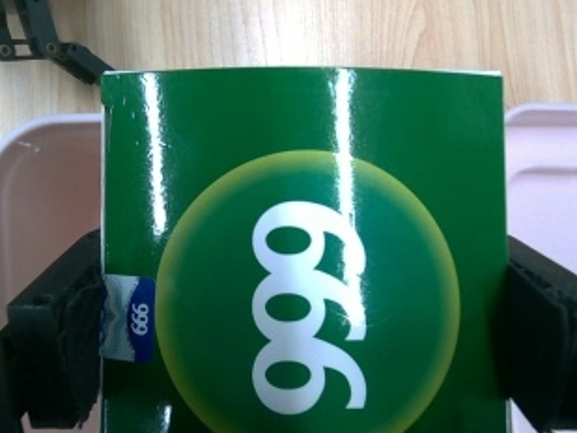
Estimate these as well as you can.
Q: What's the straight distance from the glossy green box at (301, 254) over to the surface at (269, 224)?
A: The distance of the glossy green box at (301, 254) from the surface at (269, 224) is about 8 millimeters.
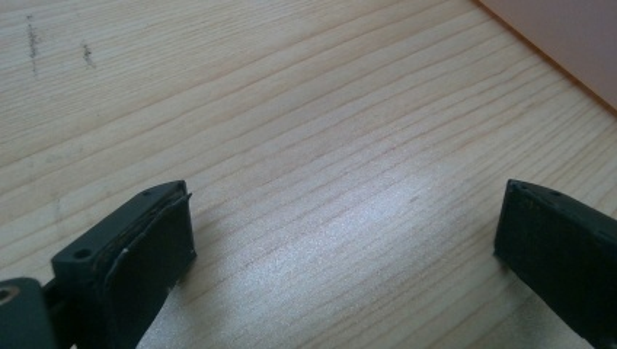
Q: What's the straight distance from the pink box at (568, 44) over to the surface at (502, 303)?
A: The distance of the pink box at (568, 44) from the surface at (502, 303) is about 106 millimeters.
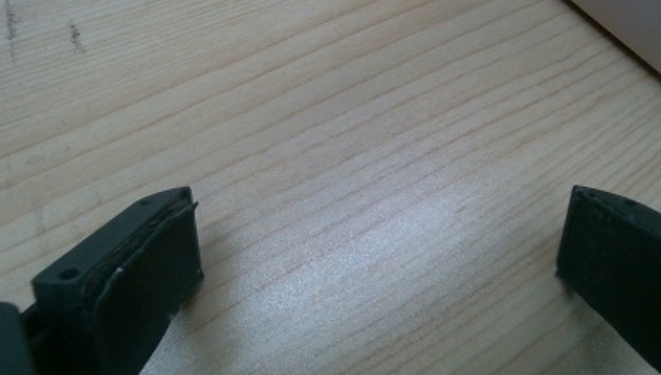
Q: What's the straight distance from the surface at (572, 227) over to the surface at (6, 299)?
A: The distance of the surface at (572, 227) from the surface at (6, 299) is about 143 millimeters.
